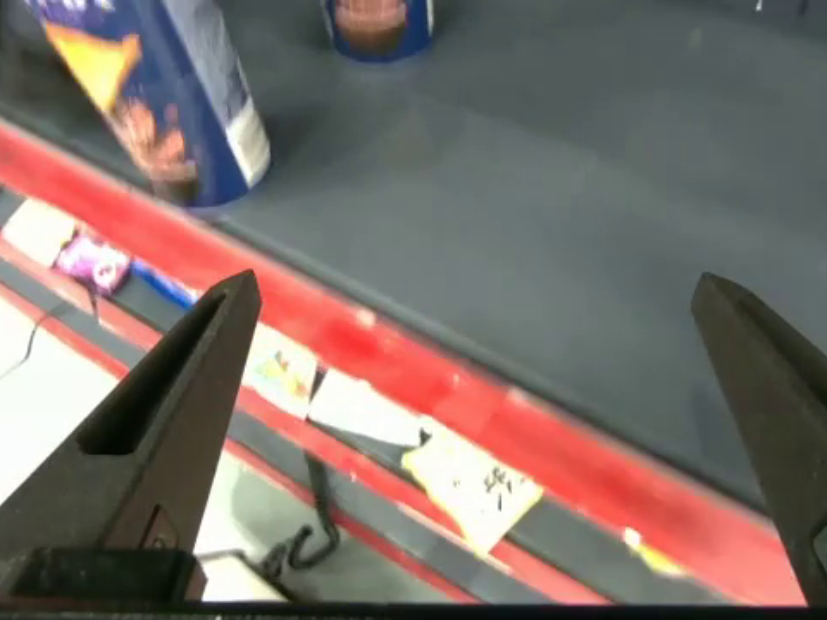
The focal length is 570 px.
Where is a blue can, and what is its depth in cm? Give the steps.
Position in the image: (381, 28)
Edges: (329, 31), (431, 31)
Apparent size = 431 − 329 = 102 px
True size ≈ 5.9 cm
Depth = focal length × true size / apparent size = 570 × 5.9 / 102 = 33.0 cm
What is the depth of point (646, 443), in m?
0.216
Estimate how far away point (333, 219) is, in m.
0.281
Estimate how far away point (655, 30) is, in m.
0.354
